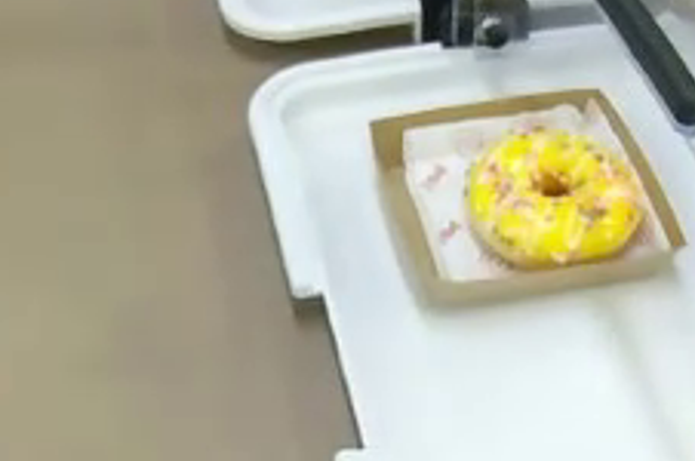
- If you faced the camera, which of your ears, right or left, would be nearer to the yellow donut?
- Left.
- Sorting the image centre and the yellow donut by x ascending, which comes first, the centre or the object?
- The centre.
